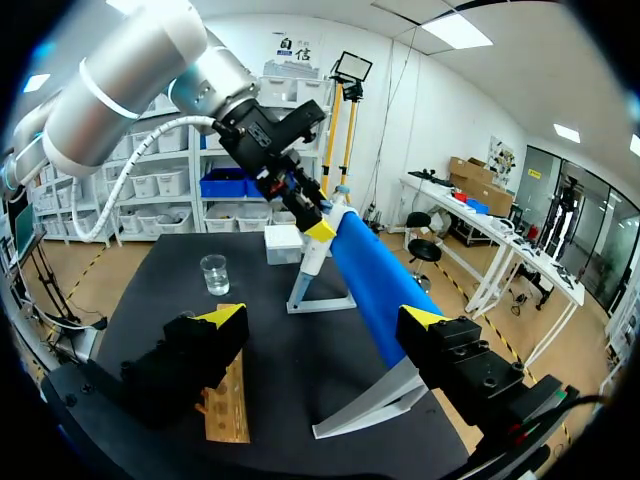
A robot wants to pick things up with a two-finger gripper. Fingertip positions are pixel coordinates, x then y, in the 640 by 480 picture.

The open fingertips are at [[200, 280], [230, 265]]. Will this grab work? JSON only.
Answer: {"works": true}

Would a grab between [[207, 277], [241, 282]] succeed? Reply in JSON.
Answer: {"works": false, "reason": "finger_hits_object"}

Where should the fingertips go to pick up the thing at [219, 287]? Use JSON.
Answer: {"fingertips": [[198, 275], [231, 268]]}

